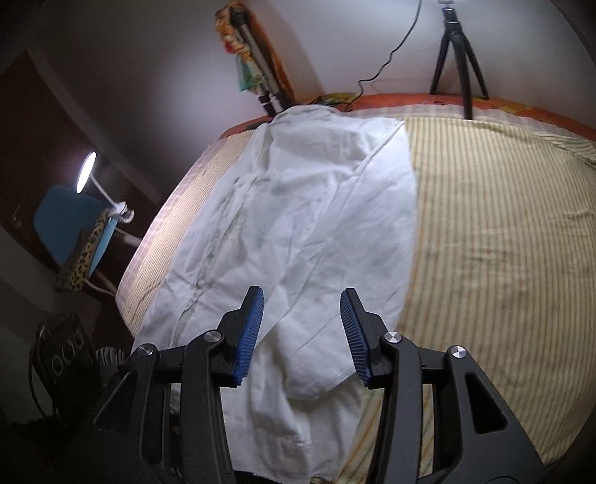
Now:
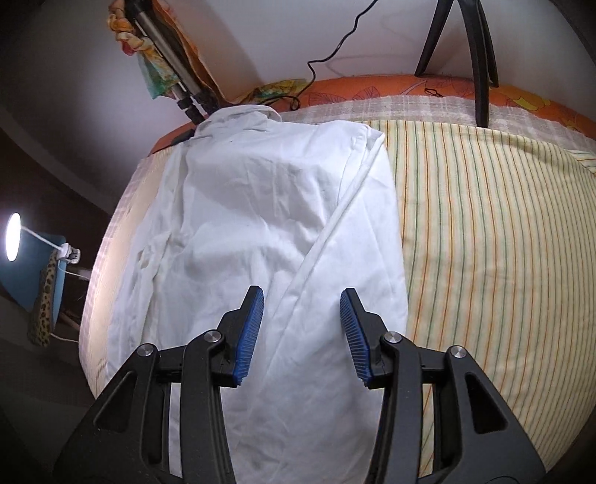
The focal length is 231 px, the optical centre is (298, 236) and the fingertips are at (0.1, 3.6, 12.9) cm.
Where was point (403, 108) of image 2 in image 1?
[418, 111]
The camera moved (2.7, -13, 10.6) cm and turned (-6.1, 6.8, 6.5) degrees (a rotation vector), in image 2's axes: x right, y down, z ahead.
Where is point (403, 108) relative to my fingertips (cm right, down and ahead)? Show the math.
Same point in image 1: (418, 111)
Lens distortion: too large to triangulate
Estimated depth ≈ 20.7 cm
Right of the camera ≈ 11.6 cm
Down from the camera ≈ -14.1 cm
From the fingertips = (right, down, depth) − fingertips = (11.6, -14.1, 20.7) − (0.1, 3.6, 12.9) = (11.5, -17.7, 7.8) cm
Between the fingers? no
